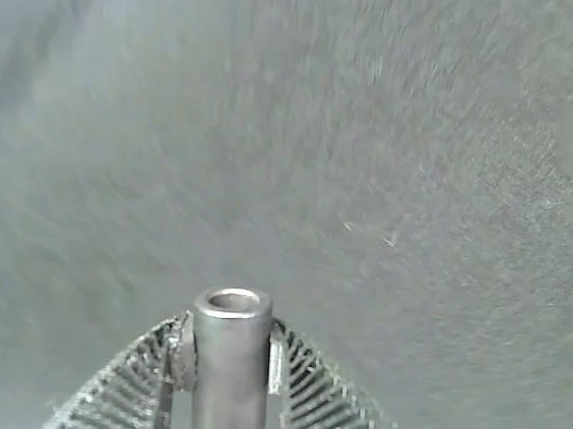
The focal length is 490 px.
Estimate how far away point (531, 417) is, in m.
0.227
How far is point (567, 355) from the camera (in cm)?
22.2
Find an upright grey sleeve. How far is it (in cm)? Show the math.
Location: (230, 366)
Edges: (196, 369), (268, 370)
Apparent size = √((268 - 196)² + (370 - 369)²) = 72 px
Actual size ≈ 1.9 cm
Depth = focal length × actual size / apparent size = 490 × 1.9 / 72 = 12.9 cm
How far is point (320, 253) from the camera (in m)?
0.208
